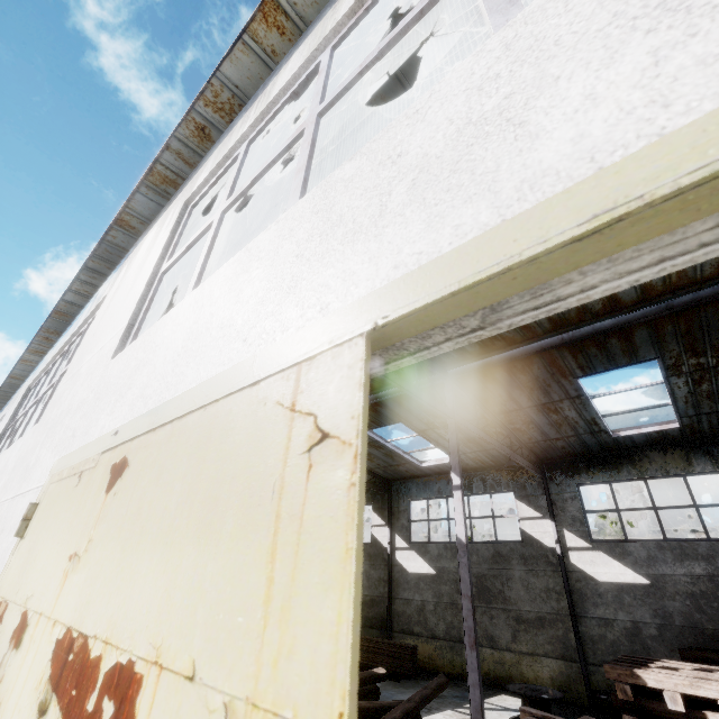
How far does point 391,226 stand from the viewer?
102cm

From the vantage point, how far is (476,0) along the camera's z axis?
332cm

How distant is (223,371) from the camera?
1278 millimetres

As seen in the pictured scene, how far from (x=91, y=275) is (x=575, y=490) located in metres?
16.9

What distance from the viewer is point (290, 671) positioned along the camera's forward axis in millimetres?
589

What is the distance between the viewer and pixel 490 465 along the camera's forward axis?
16469mm

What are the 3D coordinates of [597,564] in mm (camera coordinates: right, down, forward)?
(8510, 7343, 12875)

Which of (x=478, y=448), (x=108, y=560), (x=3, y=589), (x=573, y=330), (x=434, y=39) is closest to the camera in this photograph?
(x=108, y=560)

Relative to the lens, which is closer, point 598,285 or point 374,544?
point 598,285

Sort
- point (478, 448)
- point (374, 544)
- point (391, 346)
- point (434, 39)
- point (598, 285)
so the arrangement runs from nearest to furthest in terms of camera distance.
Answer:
1. point (598, 285)
2. point (391, 346)
3. point (434, 39)
4. point (478, 448)
5. point (374, 544)

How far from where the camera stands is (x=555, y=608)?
1312cm

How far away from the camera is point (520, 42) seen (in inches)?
38.5

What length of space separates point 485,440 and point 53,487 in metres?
11.1

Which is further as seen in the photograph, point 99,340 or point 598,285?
point 99,340

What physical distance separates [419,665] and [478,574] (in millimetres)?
4604

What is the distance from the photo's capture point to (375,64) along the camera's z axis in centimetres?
199

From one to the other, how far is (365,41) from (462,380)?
29.5 feet

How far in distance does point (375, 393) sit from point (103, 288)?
8260mm

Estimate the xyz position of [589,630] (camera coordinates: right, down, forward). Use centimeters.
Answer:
(785, 927, 1229)

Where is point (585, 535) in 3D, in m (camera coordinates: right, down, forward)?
(8.46, 6.57, 13.43)

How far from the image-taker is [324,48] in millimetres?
2818

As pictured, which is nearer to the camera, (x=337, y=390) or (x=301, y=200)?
(x=337, y=390)

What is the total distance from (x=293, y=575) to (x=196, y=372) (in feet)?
3.67
